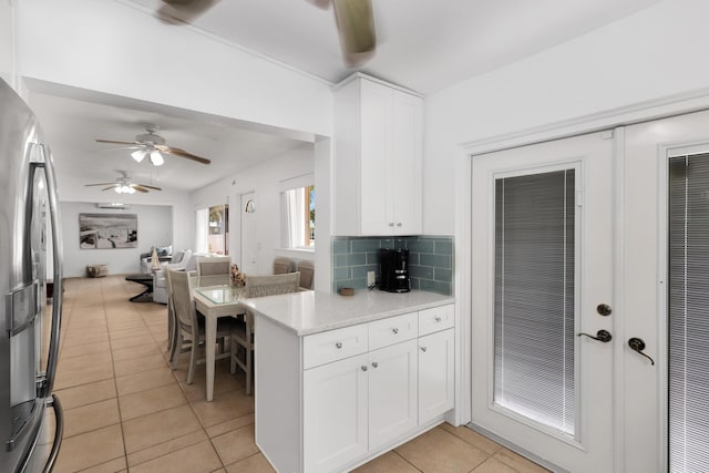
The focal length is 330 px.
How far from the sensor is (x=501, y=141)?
2.09 m

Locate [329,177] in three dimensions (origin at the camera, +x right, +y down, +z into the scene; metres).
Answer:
(-0.19, -0.44, 2.43)

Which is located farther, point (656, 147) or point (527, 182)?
point (527, 182)

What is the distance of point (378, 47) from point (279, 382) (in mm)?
1967

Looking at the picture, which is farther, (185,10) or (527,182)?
(527,182)

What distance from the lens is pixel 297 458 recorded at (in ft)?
5.36

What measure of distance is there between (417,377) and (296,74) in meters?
2.13

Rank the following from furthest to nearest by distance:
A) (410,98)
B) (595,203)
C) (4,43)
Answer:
(410,98) > (595,203) > (4,43)

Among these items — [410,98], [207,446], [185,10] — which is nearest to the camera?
[185,10]

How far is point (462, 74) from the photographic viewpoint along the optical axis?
220 cm

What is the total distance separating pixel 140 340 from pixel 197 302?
1746mm

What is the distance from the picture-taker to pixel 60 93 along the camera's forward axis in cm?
153

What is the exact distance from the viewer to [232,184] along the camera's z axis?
646 centimetres

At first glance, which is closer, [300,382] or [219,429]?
[300,382]

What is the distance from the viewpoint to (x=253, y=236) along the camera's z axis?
5.68 metres

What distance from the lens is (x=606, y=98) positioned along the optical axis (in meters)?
1.63

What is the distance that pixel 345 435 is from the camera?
173cm

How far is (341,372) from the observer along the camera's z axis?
1.71 metres

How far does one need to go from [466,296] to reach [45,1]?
2.73m

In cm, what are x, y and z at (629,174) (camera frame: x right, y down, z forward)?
(137, -31, 162)

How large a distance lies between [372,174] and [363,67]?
691 mm

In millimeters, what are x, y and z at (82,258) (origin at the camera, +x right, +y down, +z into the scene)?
(-7779, 634, 9320)

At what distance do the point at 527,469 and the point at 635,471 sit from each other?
0.51 m
